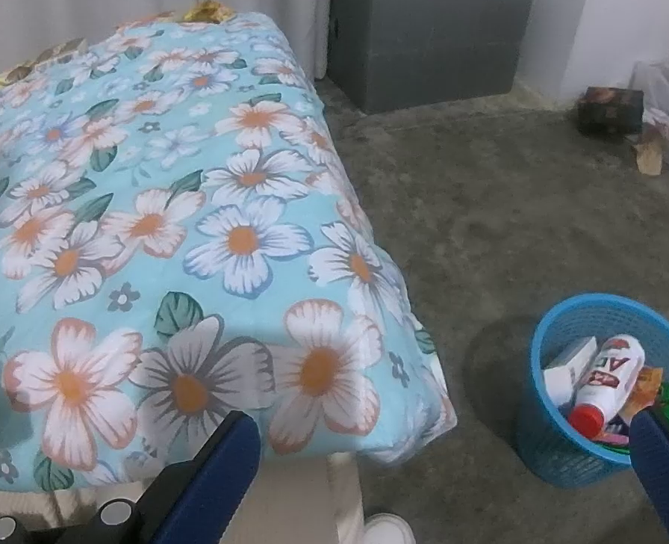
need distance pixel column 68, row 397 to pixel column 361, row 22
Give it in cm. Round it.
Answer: roughly 110 centimeters
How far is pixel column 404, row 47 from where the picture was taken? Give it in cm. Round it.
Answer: roughly 107 centimeters
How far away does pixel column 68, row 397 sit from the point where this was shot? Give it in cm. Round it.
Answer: roughly 17 centimeters
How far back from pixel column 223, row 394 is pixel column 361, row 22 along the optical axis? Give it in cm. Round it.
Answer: roughly 85 centimeters
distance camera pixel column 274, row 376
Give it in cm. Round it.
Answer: roughly 18 centimeters
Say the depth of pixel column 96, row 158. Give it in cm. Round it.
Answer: roughly 28 centimeters
